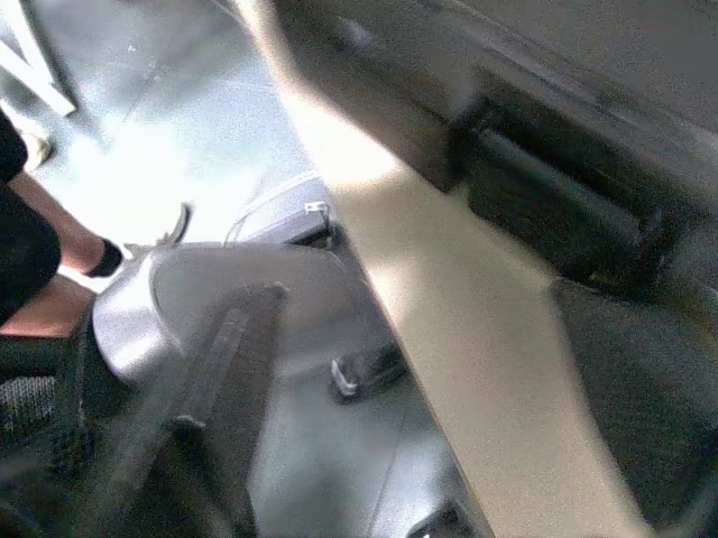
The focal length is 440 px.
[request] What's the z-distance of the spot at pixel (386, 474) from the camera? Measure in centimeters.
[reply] 84.1
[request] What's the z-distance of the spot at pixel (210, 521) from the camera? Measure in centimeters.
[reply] 6.5
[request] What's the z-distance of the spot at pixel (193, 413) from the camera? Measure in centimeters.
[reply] 6.1
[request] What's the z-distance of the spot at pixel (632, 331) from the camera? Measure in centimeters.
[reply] 7.4
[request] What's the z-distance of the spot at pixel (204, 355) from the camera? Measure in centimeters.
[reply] 6.9
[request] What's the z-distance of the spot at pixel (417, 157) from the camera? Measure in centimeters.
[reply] 13.5
